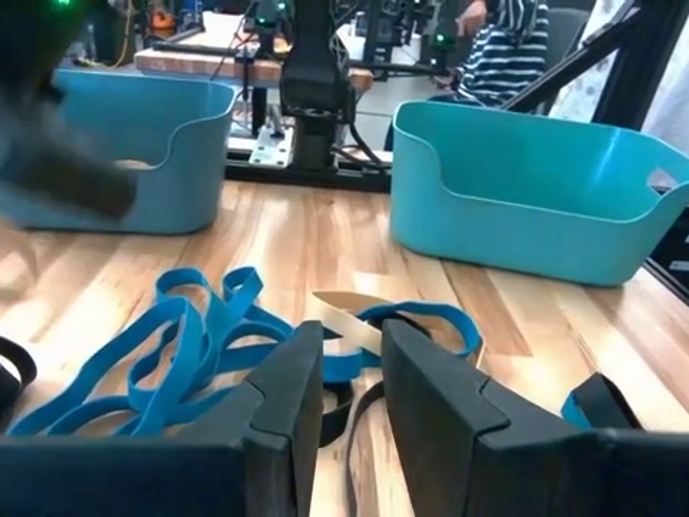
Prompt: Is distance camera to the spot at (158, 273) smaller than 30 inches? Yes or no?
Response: yes

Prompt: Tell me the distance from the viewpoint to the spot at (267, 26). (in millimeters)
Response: 1641 millimeters

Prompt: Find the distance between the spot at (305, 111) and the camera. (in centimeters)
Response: 56.2 centimeters

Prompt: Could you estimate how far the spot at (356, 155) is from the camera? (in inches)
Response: 25.9 inches

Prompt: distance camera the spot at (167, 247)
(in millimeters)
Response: 432 millimeters

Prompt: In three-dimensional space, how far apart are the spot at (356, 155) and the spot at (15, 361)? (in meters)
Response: 0.492 meters

